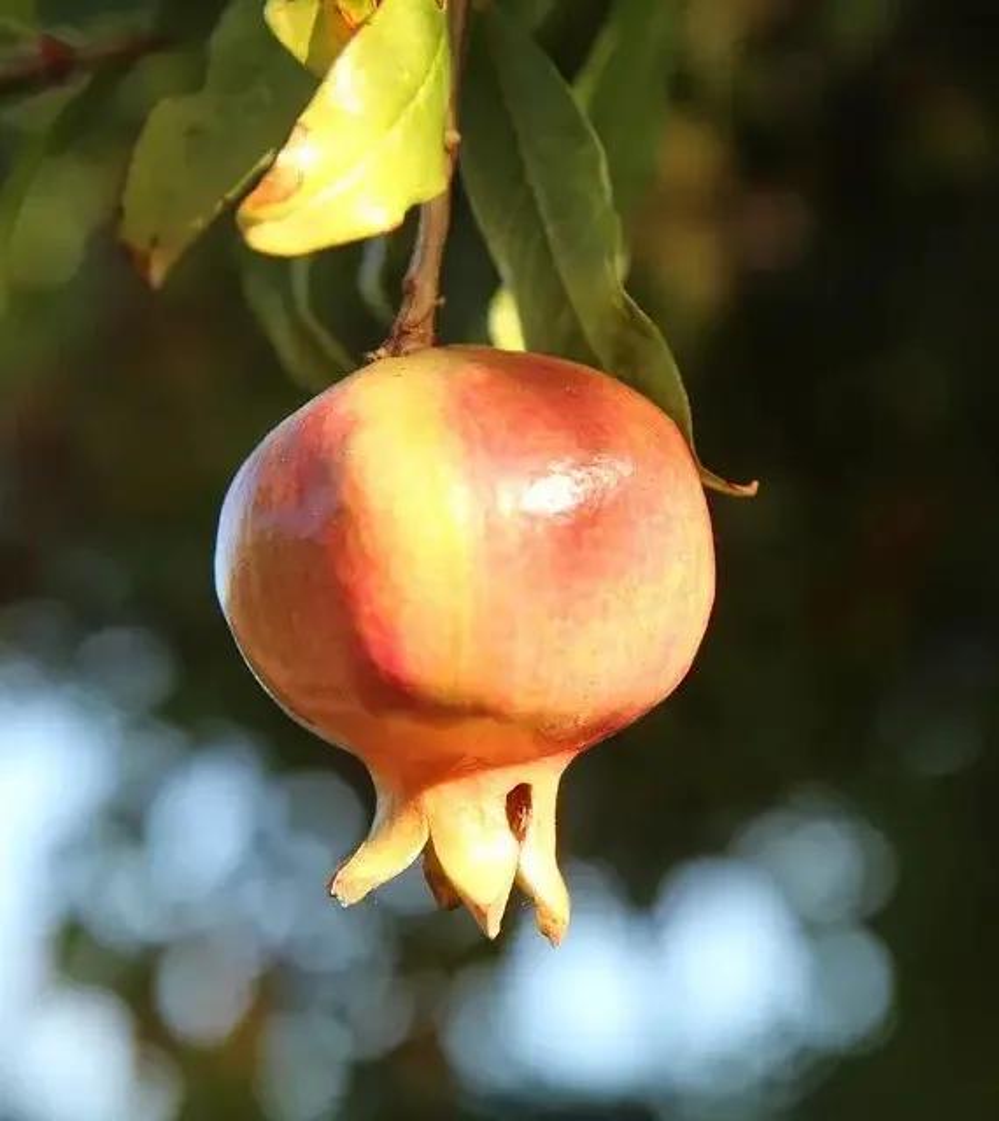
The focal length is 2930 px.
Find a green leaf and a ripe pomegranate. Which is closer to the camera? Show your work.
Green leaf: pixel (556, 216), depth ≈ 52.7 cm
Ripe pomegranate: pixel (468, 599), depth ≈ 43.9 cm
Comparison: 43.9 < 52.7
Closer: ripe pomegranate
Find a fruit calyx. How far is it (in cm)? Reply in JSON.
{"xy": [470, 843], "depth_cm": 46.7}
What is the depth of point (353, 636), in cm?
44.2
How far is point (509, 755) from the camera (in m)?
0.459
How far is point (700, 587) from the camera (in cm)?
46.5
